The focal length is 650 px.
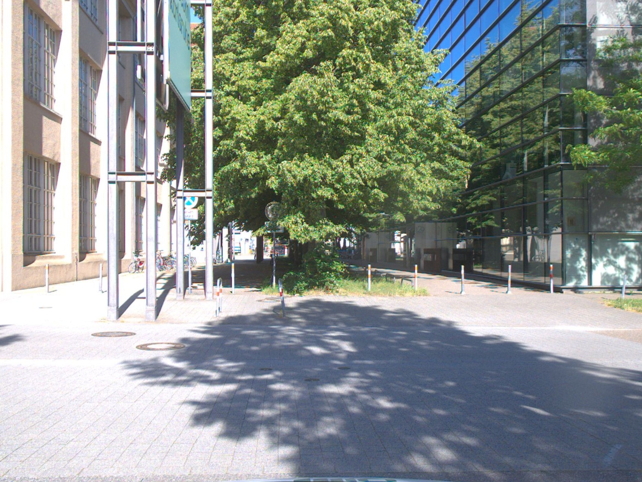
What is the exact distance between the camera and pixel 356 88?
55.5ft

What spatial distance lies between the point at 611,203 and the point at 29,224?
66.8 ft

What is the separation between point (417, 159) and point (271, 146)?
5928mm

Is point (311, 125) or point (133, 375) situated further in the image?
point (311, 125)

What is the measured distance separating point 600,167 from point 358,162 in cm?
859

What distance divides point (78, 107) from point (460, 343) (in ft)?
71.9

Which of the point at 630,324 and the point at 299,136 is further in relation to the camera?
the point at 299,136

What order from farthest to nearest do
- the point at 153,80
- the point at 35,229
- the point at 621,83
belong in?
1. the point at 35,229
2. the point at 621,83
3. the point at 153,80

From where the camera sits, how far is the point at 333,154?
1845 cm

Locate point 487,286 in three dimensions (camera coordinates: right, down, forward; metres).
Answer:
(6.09, 1.59, 23.82)

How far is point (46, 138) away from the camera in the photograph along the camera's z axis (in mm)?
24741

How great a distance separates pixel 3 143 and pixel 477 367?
17.8 m

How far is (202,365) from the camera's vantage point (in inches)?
355

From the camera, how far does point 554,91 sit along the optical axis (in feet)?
79.1

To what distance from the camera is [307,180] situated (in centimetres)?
1875

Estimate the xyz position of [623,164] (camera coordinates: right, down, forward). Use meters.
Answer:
(9.19, -2.22, 19.82)

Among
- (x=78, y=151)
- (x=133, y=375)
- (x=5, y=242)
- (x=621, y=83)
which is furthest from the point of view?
(x=78, y=151)

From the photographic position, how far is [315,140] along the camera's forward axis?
18297 mm

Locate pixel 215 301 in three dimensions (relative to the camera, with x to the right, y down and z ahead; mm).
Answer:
(-2969, 1631, 18193)

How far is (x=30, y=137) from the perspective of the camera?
76.2 feet

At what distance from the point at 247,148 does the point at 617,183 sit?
11.4m

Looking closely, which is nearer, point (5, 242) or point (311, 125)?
point (311, 125)

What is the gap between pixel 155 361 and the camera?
9.30 meters
